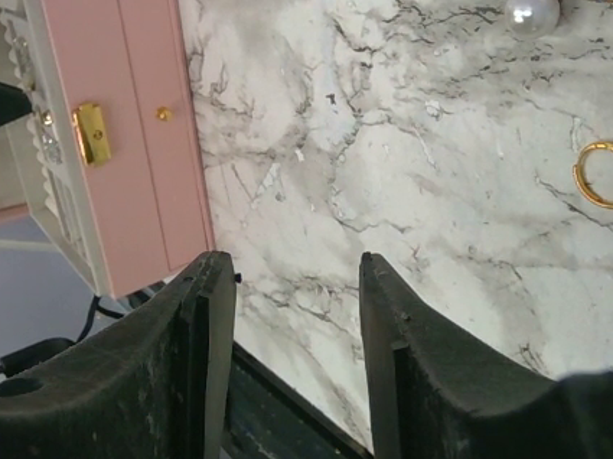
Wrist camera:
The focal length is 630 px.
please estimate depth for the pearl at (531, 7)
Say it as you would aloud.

Eighteen centimetres

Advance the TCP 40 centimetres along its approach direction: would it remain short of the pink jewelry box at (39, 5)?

No

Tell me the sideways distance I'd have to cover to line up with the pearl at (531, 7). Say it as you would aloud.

Right seven centimetres

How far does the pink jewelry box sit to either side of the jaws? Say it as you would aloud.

Left fourteen centimetres

